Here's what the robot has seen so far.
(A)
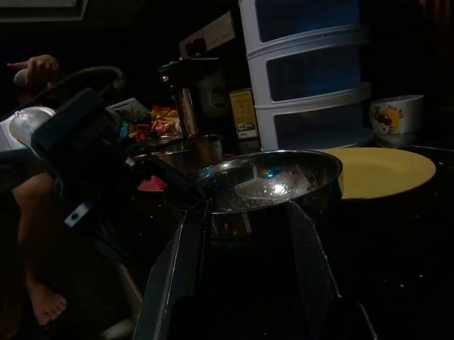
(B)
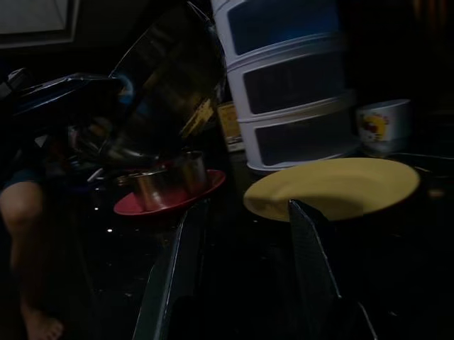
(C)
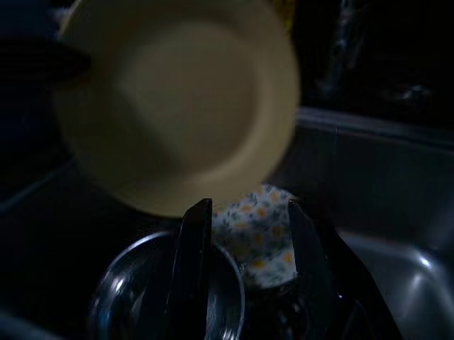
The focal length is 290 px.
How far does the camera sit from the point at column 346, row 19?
~36.9 cm
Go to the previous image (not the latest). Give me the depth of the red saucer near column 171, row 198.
~47.3 cm
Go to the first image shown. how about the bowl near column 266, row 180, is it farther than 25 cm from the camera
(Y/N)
Y
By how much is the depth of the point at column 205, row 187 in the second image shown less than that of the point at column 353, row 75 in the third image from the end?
8.7 cm
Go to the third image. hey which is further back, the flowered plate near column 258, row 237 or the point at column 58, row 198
the flowered plate near column 258, row 237
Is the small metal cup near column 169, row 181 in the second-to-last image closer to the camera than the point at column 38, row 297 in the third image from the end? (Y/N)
Y
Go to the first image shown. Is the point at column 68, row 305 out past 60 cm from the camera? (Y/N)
Y
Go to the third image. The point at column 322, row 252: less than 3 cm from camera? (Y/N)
N
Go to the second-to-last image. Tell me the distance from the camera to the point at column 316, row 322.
~7.2 cm
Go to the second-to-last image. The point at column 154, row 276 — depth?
~7.1 cm
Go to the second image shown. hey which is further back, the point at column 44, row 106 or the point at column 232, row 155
the point at column 232, row 155
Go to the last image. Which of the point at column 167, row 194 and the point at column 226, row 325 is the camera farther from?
the point at column 226, row 325
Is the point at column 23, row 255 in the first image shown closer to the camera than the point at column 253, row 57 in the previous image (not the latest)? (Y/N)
N
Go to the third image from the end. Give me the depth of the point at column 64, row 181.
~23.0 cm
